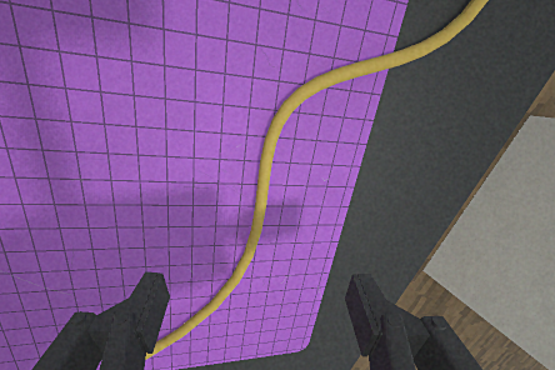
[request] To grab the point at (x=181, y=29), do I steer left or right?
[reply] left
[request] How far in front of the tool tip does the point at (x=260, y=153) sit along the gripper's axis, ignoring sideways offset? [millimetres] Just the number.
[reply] 67
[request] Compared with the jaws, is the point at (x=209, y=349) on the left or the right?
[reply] left
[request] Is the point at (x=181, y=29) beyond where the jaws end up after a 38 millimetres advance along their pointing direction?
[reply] yes
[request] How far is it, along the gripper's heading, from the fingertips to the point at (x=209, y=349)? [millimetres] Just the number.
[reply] 31
